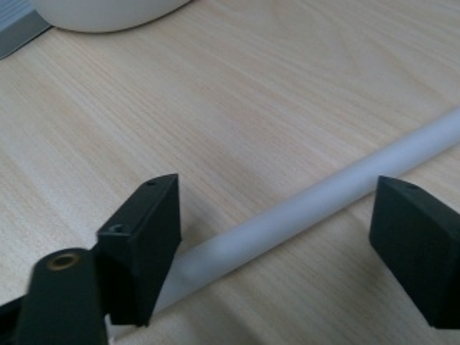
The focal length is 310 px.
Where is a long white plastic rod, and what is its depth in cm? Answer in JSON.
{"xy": [222, 255], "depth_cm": 9.6}
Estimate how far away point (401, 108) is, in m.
0.131
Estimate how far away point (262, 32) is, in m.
0.153
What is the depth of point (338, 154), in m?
0.121
